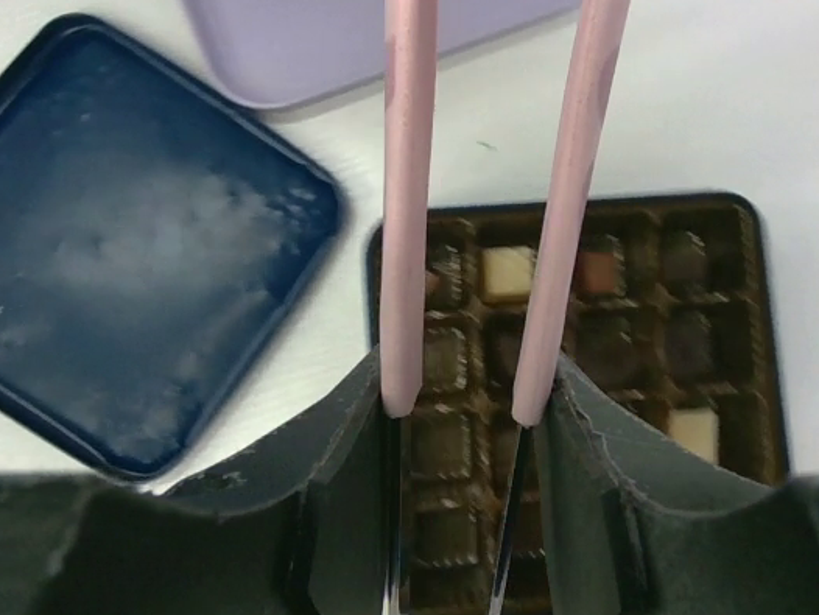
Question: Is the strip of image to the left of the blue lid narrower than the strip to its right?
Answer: Yes

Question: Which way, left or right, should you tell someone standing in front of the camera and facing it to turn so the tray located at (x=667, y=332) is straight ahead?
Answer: Left

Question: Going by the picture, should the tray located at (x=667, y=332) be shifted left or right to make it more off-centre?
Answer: Right

